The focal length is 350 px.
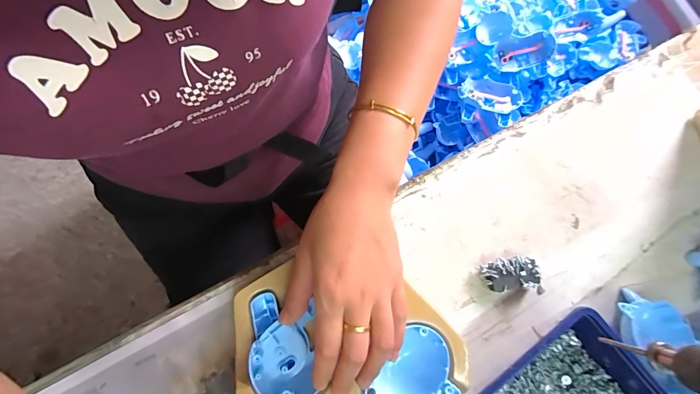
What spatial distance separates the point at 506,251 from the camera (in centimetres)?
36.2

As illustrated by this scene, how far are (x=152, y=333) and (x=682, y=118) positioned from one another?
62.6 cm

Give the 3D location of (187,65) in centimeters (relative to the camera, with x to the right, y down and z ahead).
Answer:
(-8.7, -7.1, 18.8)

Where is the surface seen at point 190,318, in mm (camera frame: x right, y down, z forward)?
(-143, 110, 317)

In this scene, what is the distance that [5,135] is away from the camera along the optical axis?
0.564 feet

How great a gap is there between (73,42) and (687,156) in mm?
591

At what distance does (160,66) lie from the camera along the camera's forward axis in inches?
7.26

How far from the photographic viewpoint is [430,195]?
0.365 meters

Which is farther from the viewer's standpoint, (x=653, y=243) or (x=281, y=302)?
(x=653, y=243)

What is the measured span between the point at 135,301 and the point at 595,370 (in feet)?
3.388

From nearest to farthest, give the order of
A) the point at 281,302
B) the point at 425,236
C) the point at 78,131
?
the point at 78,131 < the point at 281,302 < the point at 425,236

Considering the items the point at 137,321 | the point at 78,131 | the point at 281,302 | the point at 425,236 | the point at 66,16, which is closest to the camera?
the point at 66,16

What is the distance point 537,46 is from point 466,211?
53.6cm

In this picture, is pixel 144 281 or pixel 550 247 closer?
pixel 550 247

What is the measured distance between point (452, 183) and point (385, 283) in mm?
162

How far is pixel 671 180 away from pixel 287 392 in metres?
0.476

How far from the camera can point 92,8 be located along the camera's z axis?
0.161 metres

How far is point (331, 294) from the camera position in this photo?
0.782 ft

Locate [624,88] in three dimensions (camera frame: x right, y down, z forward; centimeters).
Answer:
(32.9, -13.0, 41.4)

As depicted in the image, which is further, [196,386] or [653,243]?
[653,243]

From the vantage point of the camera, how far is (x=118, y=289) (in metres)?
0.959

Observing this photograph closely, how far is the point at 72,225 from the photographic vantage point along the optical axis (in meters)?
0.991

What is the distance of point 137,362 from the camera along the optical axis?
0.307 meters
